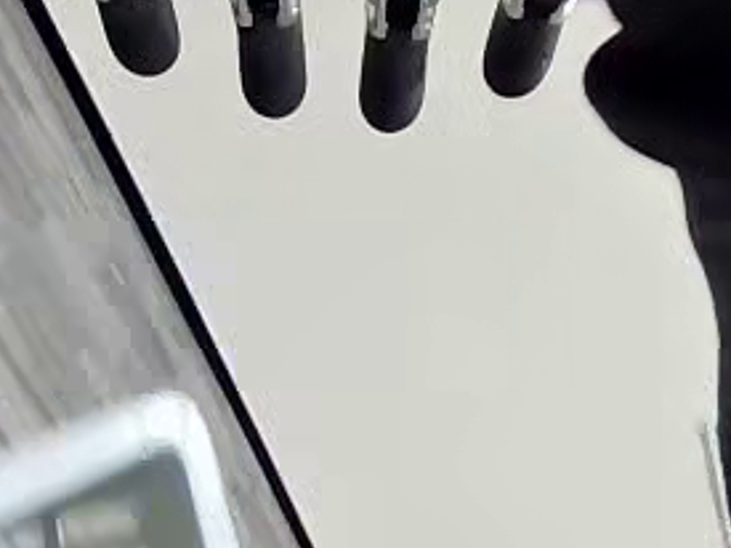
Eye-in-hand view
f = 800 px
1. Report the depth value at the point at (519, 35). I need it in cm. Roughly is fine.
19 centimetres
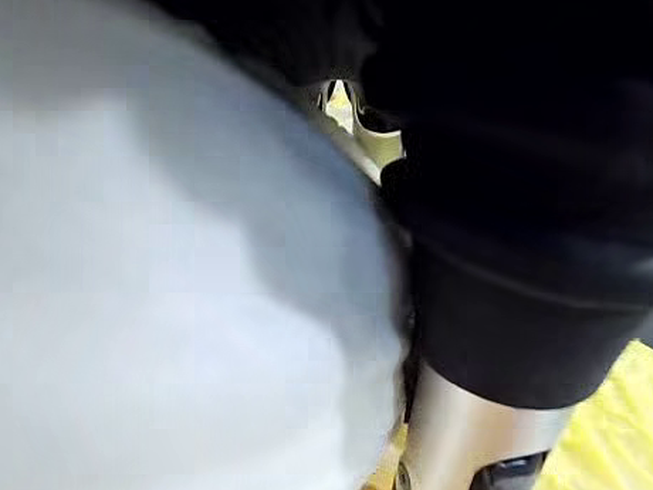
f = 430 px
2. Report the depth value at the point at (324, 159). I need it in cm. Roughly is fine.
7 centimetres
